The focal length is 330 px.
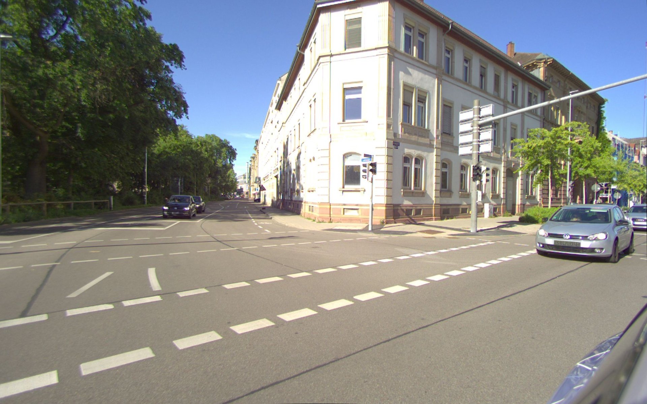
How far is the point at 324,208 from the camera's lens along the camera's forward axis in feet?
63.1

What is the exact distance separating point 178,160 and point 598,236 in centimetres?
4514

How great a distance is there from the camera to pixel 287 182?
3625 centimetres

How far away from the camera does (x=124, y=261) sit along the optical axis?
7464 millimetres

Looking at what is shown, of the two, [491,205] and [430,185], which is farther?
[491,205]

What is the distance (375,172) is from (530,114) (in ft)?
75.0

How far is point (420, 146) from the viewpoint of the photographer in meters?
19.9

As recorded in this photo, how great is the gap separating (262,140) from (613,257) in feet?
217

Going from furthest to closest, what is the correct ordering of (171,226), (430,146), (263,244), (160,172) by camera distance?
(160,172)
(430,146)
(171,226)
(263,244)

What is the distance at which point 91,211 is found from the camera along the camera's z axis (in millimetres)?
22563

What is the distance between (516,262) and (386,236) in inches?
226

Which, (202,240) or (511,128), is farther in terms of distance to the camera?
(511,128)

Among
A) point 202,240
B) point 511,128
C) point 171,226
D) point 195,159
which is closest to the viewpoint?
point 202,240

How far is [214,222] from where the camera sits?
18.5 meters

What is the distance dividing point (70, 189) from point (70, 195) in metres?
0.39

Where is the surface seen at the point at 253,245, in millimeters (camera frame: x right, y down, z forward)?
(-1989, 1394, 10202)

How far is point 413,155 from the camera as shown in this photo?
19.6 meters

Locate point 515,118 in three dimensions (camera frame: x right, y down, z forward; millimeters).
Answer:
(16623, -6512, 28366)

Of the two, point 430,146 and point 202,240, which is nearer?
point 202,240

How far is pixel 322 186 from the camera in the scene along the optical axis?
19269 millimetres

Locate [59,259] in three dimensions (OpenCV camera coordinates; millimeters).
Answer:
(-5842, 1330, 7511)

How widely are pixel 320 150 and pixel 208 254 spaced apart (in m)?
11.8

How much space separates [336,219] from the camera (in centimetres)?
1899
